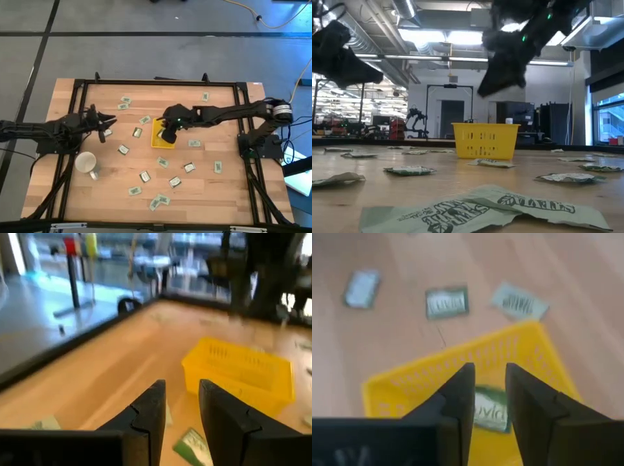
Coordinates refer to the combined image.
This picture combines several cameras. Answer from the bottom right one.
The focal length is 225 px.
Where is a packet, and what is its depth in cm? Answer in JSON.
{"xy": [487, 410], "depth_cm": 20.0}
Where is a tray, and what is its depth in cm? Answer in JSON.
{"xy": [399, 388], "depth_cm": 19.9}
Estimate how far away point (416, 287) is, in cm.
27.8
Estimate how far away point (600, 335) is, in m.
0.230
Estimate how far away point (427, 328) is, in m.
0.255
